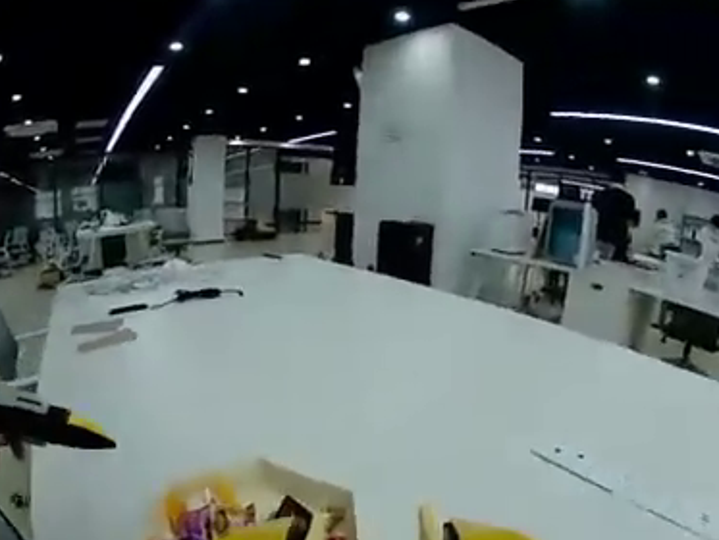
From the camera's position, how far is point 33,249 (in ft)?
16.532

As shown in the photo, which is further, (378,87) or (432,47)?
(378,87)

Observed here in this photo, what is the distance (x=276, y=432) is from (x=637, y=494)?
0.473 m

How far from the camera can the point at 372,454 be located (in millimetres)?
458

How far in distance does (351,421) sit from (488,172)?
307.6 centimetres

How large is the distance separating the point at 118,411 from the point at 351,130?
365.1 centimetres

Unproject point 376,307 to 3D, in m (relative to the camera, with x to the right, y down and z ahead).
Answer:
(0.048, 0.104, 1.127)

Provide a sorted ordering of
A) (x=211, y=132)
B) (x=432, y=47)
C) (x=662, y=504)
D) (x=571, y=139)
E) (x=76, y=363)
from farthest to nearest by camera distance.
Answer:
1. (x=211, y=132)
2. (x=571, y=139)
3. (x=432, y=47)
4. (x=76, y=363)
5. (x=662, y=504)

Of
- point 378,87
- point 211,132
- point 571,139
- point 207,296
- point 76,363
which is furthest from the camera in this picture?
point 211,132

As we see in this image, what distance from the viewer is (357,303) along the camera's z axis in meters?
1.155

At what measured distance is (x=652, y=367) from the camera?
29.64 inches

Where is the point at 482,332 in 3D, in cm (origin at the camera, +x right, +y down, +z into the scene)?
(29.7, 14.6, 93.9)

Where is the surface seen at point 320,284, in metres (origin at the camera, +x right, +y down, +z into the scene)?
(-0.133, 0.049, 1.403)

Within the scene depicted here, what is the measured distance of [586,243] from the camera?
7.063 ft

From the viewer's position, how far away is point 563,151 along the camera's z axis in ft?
18.545

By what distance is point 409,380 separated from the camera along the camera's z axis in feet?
2.182

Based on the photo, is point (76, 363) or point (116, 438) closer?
point (116, 438)

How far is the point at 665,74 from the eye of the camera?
2.832m

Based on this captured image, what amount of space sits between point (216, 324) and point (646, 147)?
21.822ft

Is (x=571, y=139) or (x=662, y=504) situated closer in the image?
(x=662, y=504)

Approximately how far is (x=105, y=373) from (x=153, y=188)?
6.364 meters

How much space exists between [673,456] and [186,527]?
24.97 inches

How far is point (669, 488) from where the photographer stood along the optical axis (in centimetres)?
34.8
